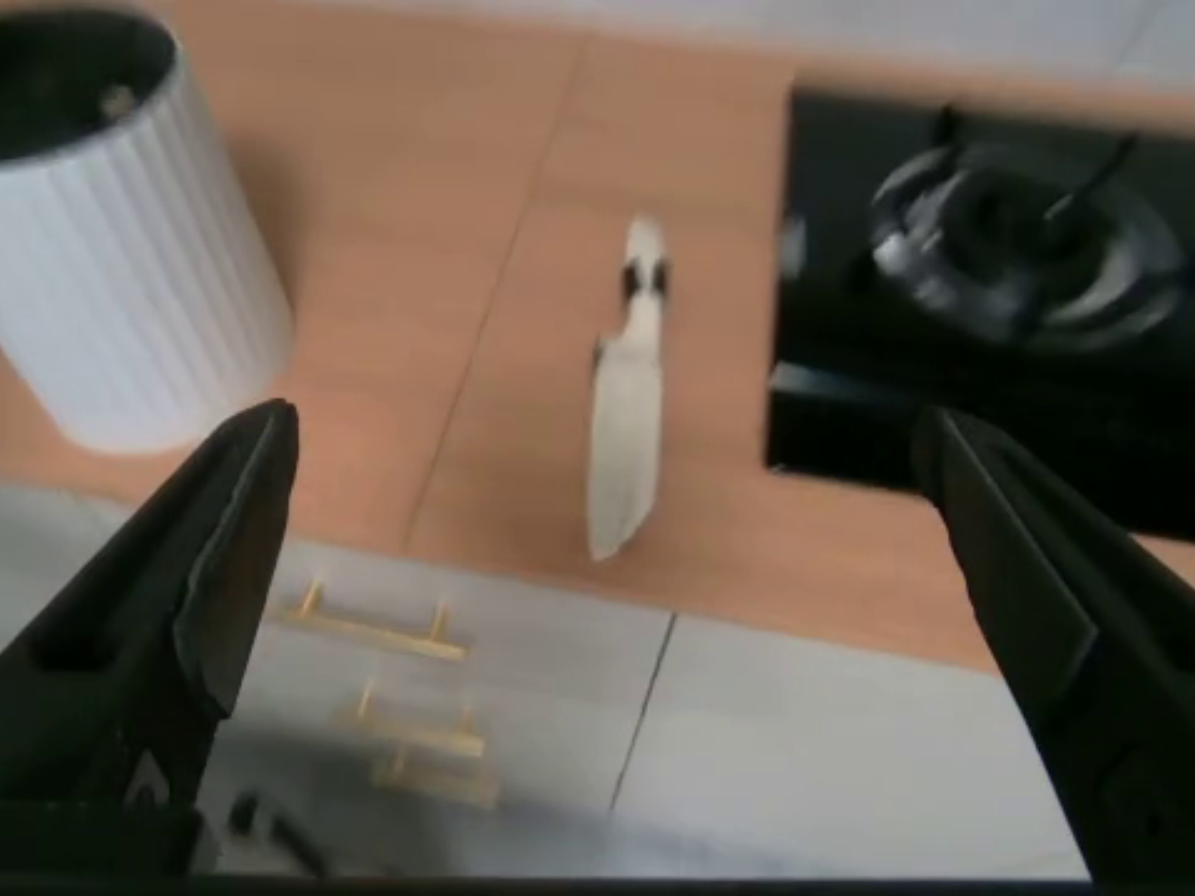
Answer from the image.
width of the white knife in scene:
4 centimeters
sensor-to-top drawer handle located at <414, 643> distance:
57 centimeters
